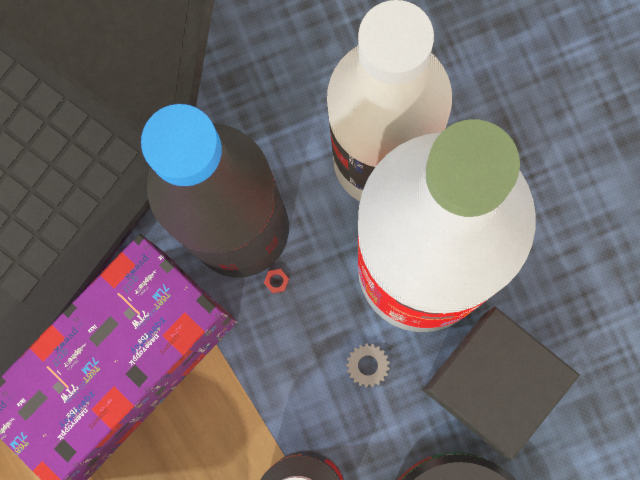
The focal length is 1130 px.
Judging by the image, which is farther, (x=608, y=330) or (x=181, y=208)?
(x=608, y=330)

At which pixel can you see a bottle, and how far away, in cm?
(214, 191), 48.8 cm

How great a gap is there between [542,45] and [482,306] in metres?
0.163

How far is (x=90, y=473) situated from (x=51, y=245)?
13.4 cm

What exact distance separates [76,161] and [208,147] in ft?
0.807

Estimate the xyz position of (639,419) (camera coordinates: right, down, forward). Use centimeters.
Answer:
(18.4, 10.4, 65.4)

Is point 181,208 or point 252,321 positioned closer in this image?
point 181,208

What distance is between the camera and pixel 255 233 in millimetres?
552

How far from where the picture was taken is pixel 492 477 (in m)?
0.618

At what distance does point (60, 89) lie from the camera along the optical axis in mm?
679

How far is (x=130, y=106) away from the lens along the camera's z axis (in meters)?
0.653

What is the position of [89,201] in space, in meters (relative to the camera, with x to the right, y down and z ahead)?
(-0.136, -0.023, 0.668)

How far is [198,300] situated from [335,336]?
10.4 cm

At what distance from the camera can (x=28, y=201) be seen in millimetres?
669

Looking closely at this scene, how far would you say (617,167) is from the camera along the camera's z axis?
2.212 ft

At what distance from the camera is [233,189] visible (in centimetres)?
50.5

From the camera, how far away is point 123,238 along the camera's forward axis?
0.669 metres

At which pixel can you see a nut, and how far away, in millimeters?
(271, 275), 665 millimeters

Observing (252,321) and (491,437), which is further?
(252,321)
